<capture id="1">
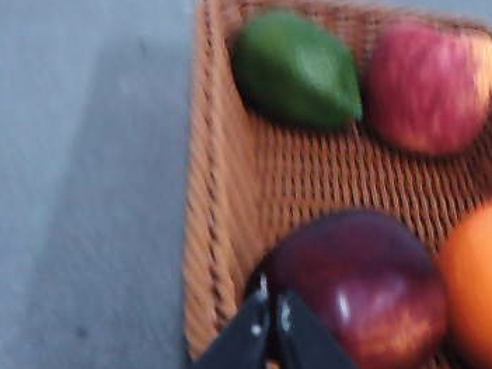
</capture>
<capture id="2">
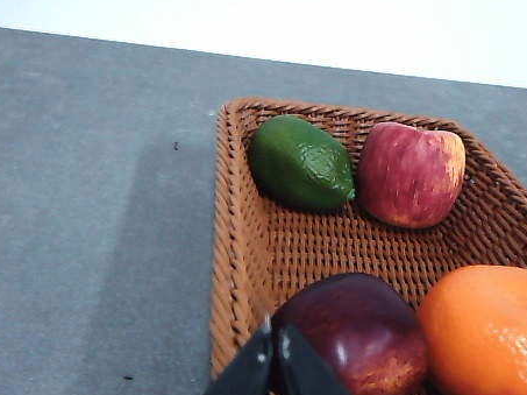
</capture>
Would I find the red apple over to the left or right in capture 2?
right
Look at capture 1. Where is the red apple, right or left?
right
